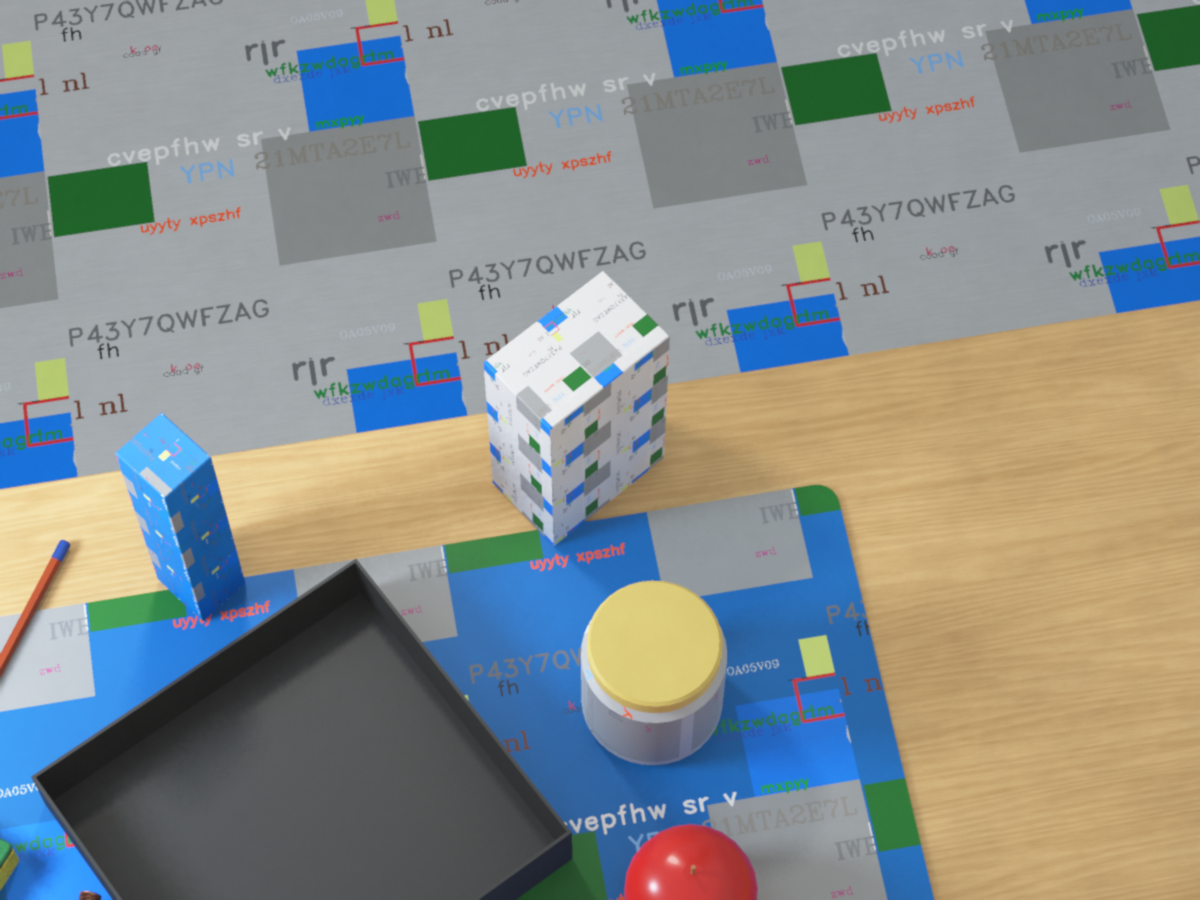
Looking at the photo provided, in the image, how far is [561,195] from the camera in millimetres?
2898

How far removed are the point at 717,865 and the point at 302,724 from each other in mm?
288

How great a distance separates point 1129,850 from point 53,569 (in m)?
0.70

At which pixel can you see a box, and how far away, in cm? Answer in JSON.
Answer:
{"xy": [181, 516], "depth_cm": 170.5}

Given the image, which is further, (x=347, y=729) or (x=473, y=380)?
(x=473, y=380)

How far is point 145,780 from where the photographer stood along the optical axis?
1.79m

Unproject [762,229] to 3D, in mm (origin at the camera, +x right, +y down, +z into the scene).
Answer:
(162, -220, 2881)

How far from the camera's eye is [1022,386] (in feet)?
6.28

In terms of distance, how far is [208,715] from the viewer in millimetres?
1805

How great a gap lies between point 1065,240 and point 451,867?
132.9cm

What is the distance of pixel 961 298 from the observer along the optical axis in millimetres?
2846

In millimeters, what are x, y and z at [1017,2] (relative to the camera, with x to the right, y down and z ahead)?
(435, -466, 3003)

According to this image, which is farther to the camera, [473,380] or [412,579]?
[473,380]

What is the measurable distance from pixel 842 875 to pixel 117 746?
453 mm

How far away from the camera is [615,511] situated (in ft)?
6.15

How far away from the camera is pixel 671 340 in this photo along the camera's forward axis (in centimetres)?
282.5

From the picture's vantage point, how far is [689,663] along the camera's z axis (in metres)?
1.72

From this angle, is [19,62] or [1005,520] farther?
[19,62]
